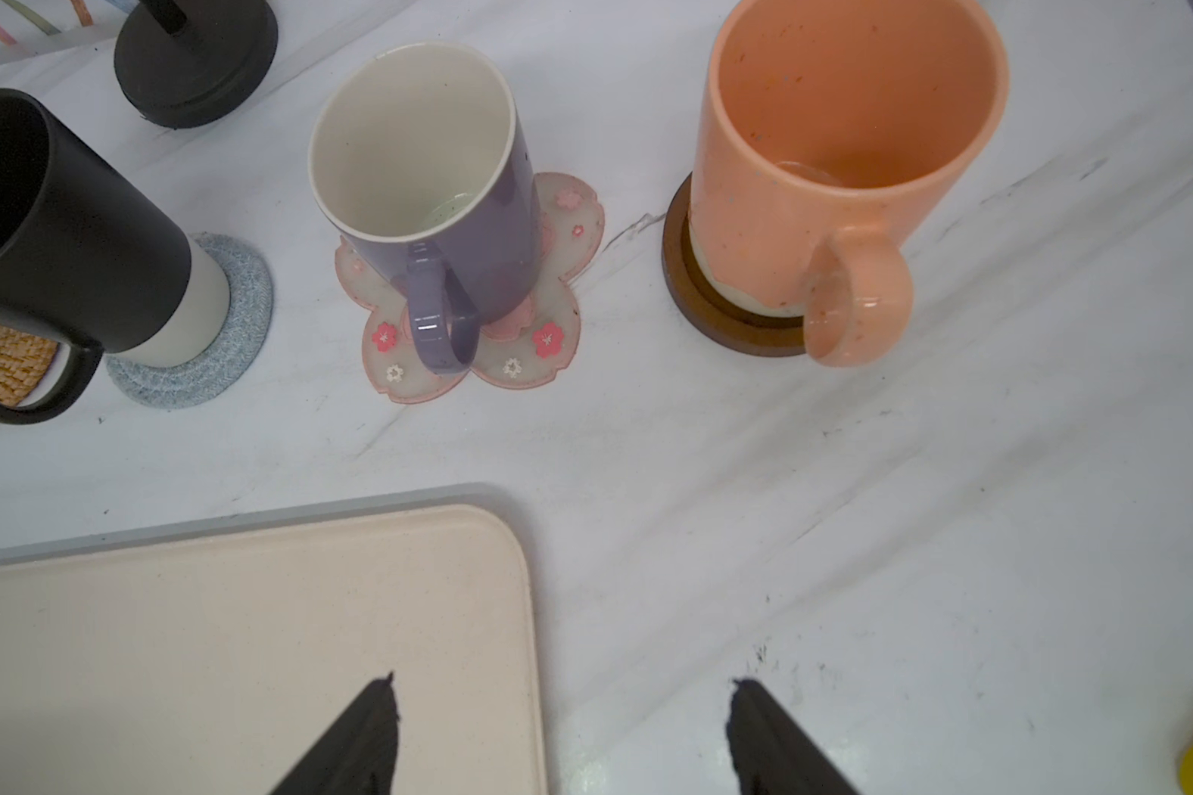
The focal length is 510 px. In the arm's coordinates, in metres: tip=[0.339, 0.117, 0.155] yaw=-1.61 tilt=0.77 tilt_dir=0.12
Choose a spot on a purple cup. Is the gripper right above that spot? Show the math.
Purple cup: pixel (420, 172)
Where the gripper would land: (604, 637)
Offset right in the image ≈ -0.080 m
Offset up in the image ≈ 0.204 m
Image right, in the arm's axes = (cos(yaw), sin(yaw)) = (cos(-1.61), sin(-1.61)) = (-0.039, -0.999)
Image up, in the arm's axes = (-sin(yaw), cos(yaw)) = (0.999, -0.039)
Move = offset right · image right + offset up · image up = -0.080 · (-0.039, -0.999) + 0.204 · (0.999, -0.039) = (0.207, 0.072) m
Target = tip + move = (0.339, 0.117) + (0.207, 0.072) = (0.546, 0.189) m
Distance to move = √(0.207² + 0.072²) = 0.219 m
Lined up (within 0.02 m)? 0.219 ≥ 0.02, so no
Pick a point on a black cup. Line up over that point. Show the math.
Black cup: pixel (46, 261)
Where the gripper would land: (604, 637)
Offset right in the image ≈ -0.210 m
Offset up in the image ≈ 0.138 m
Image right, in the arm's axes = (cos(yaw), sin(yaw)) = (cos(-1.61), sin(-1.61)) = (-0.039, -0.999)
Image up, in the arm's axes = (-sin(yaw), cos(yaw)) = (0.999, -0.039)
Move = offset right · image right + offset up · image up = -0.210 · (-0.039, -0.999) + 0.138 · (0.999, -0.039) = (0.146, 0.204) m
Target = tip + move = (0.339, 0.117) + (0.146, 0.204) = (0.485, 0.321) m
Distance to move = √(0.146² + 0.204²) = 0.251 m
Lined up already (within 0.02 m)? 0.251 ≥ 0.02, so no
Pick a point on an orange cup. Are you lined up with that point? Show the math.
Orange cup: pixel (854, 87)
Where the gripper would land: (604, 637)
Offset right in the image ≈ 0.113 m
Offset up in the image ≈ 0.201 m
Image right, in the arm's axes = (cos(yaw), sin(yaw)) = (cos(-1.61), sin(-1.61)) = (-0.039, -0.999)
Image up, in the arm's axes = (-sin(yaw), cos(yaw)) = (0.999, -0.039)
Move = offset right · image right + offset up · image up = 0.113 · (-0.039, -0.999) + 0.201 · (0.999, -0.039) = (0.196, -0.121) m
Target = tip + move = (0.339, 0.117) + (0.196, -0.121) = (0.535, -0.004) m
Distance to move = √(0.196² + (-0.121)²) = 0.230 m
Lined up (within 0.02 m)? 0.230 ≥ 0.02, so no
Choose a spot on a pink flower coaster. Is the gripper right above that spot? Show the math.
Pink flower coaster: pixel (526, 346)
Where the gripper would land: (604, 637)
Offset right in the image ≈ -0.035 m
Offset up in the image ≈ 0.134 m
Image right, in the arm's axes = (cos(yaw), sin(yaw)) = (cos(-1.61), sin(-1.61)) = (-0.039, -0.999)
Image up, in the arm's axes = (-sin(yaw), cos(yaw)) = (0.999, -0.039)
Move = offset right · image right + offset up · image up = -0.035 · (-0.039, -0.999) + 0.134 · (0.999, -0.039) = (0.135, 0.030) m
Target = tip + move = (0.339, 0.117) + (0.135, 0.030) = (0.474, 0.147) m
Distance to move = √(0.135² + 0.030²) = 0.138 m
Lined up (within 0.02 m)? 0.138 ≥ 0.02, so no
